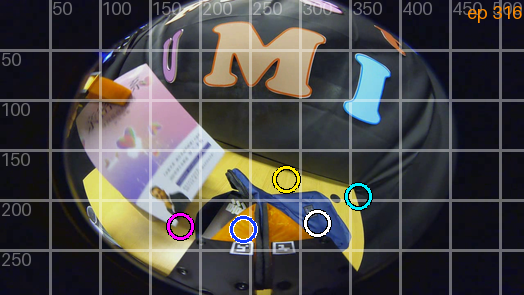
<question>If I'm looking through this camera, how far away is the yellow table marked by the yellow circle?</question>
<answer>Around 526 mm.</answer>
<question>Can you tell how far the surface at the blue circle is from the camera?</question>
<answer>Around 91 mm.</answer>
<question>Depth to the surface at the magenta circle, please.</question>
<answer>Around 259 mm.</answer>
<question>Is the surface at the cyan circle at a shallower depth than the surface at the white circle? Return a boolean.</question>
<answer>False</answer>
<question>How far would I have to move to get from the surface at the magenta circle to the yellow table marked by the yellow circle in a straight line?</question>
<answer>Around 438 mm.</answer>
